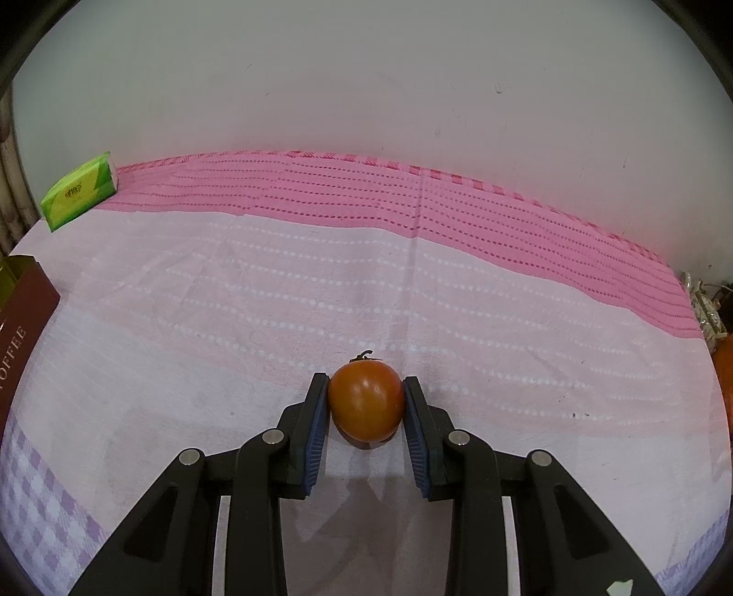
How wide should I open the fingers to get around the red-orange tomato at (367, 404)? About 3.1 cm.
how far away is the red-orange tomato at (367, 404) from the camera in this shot That's 9.7 cm.
